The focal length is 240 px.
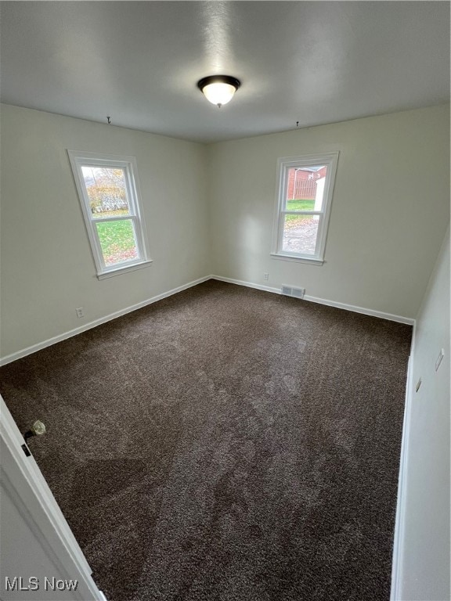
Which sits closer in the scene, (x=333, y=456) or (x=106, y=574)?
(x=106, y=574)

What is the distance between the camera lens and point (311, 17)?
1136 millimetres

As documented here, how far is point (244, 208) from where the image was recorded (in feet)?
13.1

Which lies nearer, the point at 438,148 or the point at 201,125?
the point at 438,148

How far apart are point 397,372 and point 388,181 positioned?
213 centimetres

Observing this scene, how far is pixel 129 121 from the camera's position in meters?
2.70

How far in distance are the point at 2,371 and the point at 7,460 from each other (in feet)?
8.55

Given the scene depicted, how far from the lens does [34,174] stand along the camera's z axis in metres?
2.39

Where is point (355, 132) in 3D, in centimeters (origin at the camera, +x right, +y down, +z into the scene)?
(152, -196, 279)

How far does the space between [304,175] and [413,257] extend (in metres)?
1.76

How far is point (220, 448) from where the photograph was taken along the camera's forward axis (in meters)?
1.67

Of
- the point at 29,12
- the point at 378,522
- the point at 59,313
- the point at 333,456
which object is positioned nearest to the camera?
the point at 29,12

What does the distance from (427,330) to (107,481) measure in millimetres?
2622

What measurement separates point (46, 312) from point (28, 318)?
0.18m

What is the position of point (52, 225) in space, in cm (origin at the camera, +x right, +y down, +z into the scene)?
(-190, -82, 261)

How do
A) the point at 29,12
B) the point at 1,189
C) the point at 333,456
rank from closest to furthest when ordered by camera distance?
the point at 29,12 < the point at 333,456 < the point at 1,189

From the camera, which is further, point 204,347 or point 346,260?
point 346,260

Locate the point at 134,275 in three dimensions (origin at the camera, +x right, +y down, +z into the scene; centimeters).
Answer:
(-136, -37, 356)

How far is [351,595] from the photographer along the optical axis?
1.06 metres

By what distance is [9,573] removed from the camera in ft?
2.02

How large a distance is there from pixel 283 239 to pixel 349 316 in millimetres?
1547

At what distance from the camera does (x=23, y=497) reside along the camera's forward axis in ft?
1.99

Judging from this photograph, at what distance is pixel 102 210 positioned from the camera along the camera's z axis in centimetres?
306
